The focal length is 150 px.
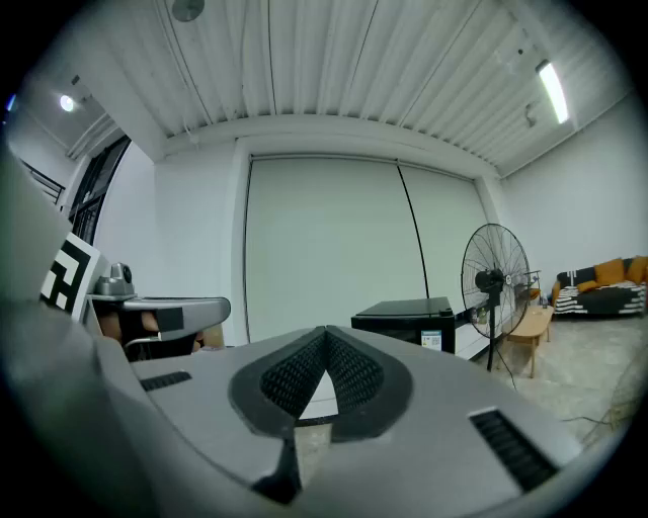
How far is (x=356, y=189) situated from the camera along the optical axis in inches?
60.68

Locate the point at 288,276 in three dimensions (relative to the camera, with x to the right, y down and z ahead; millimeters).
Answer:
(-331, 199, 1277)

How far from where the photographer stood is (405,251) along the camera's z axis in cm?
146.4

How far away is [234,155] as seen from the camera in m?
1.23

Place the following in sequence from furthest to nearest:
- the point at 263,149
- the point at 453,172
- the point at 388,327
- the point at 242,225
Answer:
the point at 453,172 > the point at 263,149 > the point at 242,225 > the point at 388,327

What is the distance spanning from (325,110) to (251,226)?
1.48m

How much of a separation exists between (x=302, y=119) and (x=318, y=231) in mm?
1251

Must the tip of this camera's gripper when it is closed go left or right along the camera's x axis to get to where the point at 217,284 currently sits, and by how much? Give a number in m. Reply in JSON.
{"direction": "left", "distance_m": 0.813}

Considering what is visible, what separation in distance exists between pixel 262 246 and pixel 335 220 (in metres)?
0.71

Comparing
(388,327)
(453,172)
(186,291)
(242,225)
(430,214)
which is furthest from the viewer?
(453,172)

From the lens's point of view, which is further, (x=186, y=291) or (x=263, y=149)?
(x=263, y=149)

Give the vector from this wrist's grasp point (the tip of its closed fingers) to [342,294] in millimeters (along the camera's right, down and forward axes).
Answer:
(145, 308, 1194)

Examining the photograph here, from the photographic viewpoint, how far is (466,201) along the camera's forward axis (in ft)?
5.96

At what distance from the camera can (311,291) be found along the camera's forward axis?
127.4cm

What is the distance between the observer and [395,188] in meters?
1.62

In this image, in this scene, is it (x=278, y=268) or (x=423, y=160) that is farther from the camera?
(x=423, y=160)

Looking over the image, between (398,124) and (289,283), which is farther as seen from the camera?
(398,124)

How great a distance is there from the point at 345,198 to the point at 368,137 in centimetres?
80.6

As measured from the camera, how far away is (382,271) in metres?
1.39

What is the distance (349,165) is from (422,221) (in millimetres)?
1055

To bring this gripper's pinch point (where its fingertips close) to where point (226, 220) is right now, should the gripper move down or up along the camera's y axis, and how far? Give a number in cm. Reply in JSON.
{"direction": "up", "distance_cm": 32.4}

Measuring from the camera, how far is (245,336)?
3.538 feet

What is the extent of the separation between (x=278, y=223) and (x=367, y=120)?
1565 millimetres

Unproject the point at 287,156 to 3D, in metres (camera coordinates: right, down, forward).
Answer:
(-0.447, -1.091, 1.523)

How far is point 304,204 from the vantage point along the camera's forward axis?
1.43 metres

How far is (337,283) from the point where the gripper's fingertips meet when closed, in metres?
1.23

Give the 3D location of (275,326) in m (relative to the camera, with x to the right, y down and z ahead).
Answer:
(-0.427, 0.612, 1.179)
